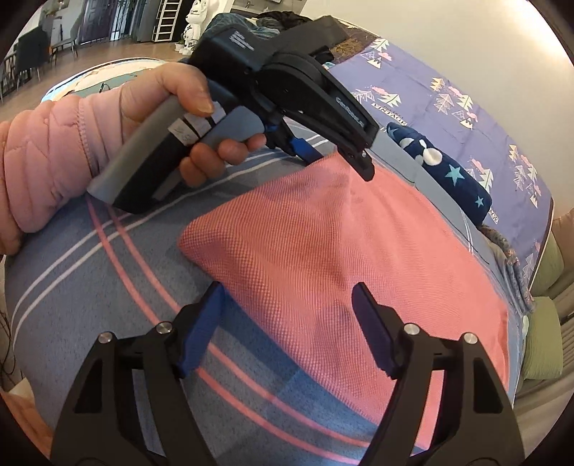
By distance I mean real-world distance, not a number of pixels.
The direct distance between point <312, 139> and point <136, 155> works out to 223 mm.
In this image, the depth of point <286, 75> is roughly 93 mm.
Measured point to point, point <149, 213> and point <294, 67> are 125 mm apart.
From where the picture was taken, point <347, 364> is about 97 mm away.
The z-distance from the camera to point <136, 155> is 97 mm.
